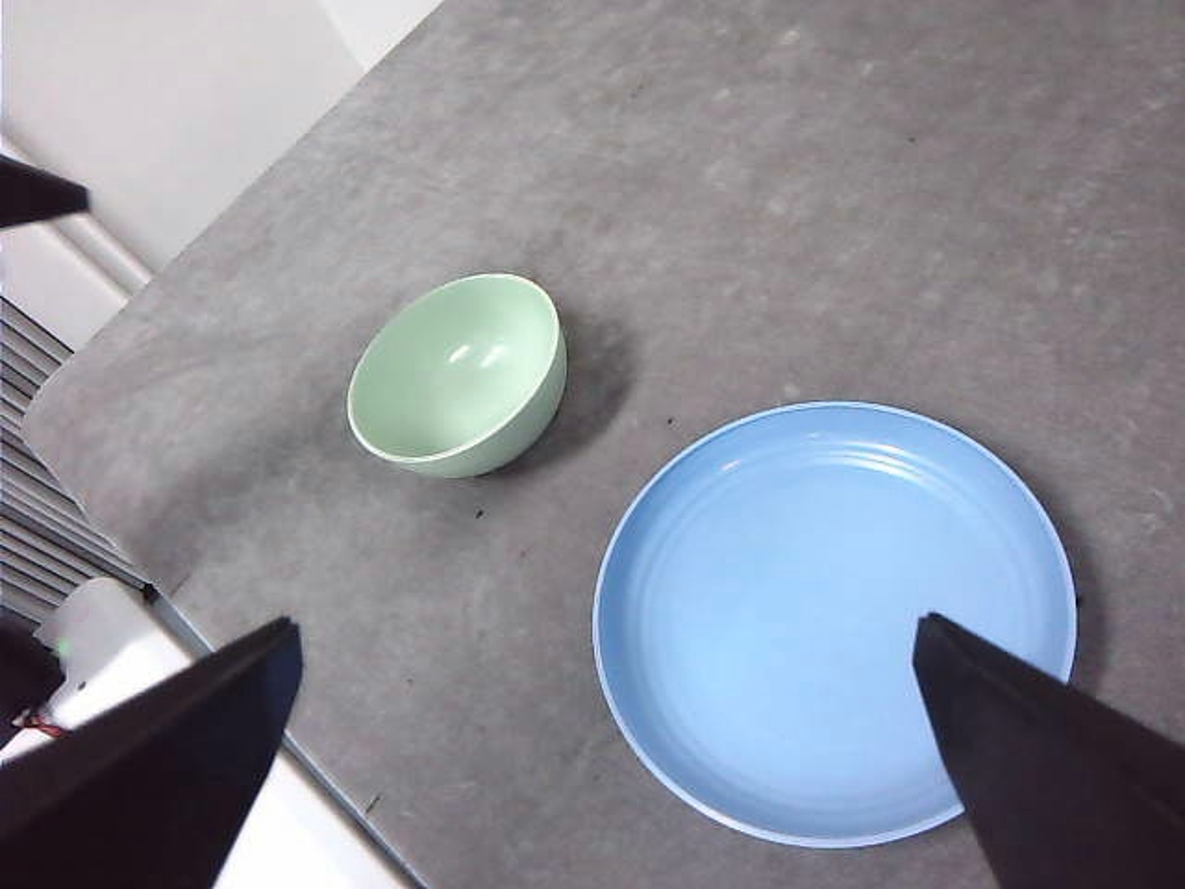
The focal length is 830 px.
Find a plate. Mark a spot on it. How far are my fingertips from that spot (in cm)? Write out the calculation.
Where the fingertips would meet: at (614, 642), depth ≈ 12.3 cm
Plate: at (832, 619), depth ≈ 37.0 cm
Forward = object depth − fingertip depth = 37.0 − 12.3 = 24.7 cm
Right of the fingertips ≈ 9.9 cm
Down from the fingertips ≈ 4.9 cm
Distance = √(forward² + right² + down²) = √(24.7² + 9.9² + 4.9²) = 27.1 cm
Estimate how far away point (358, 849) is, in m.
0.392
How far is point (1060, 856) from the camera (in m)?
0.089
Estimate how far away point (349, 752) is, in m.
0.421
